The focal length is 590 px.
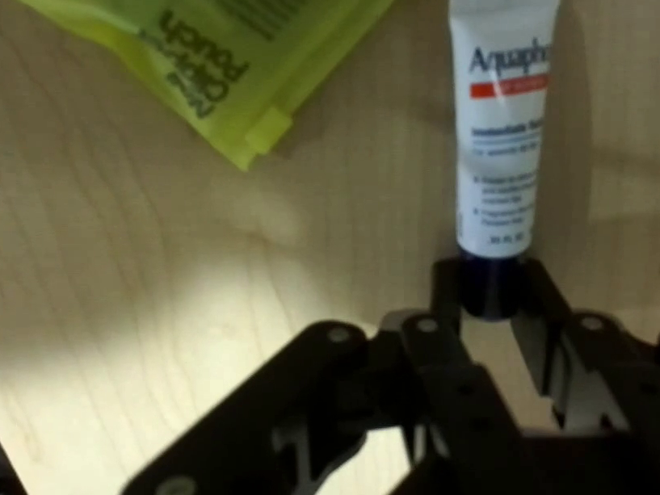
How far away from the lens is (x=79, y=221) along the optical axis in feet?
0.53

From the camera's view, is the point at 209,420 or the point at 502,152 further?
the point at 502,152

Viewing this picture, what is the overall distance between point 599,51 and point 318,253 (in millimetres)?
88

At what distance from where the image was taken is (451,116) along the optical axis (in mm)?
146

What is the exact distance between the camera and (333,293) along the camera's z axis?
172mm

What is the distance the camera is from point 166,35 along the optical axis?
0.12 metres

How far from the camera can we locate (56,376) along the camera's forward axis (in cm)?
18.4

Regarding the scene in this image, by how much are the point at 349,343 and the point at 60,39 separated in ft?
0.31

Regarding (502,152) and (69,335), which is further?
(69,335)

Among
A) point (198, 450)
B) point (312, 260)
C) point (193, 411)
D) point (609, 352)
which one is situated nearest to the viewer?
point (198, 450)

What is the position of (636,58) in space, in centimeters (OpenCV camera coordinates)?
(7.5, -4.6, 13.9)

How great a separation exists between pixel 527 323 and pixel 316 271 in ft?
0.20

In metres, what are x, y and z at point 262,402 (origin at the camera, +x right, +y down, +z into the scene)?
(-0.011, 0.027, 0.103)

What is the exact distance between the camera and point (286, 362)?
11.4 cm

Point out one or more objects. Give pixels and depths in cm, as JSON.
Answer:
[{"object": "slim white tube", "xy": [503, 132], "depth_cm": 13.2}, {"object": "yellow-green pouch", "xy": [217, 43], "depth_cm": 12.3}]

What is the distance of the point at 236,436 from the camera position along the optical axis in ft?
0.31

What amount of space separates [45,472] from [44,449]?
0.01 m

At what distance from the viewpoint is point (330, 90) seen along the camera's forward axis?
0.14 meters
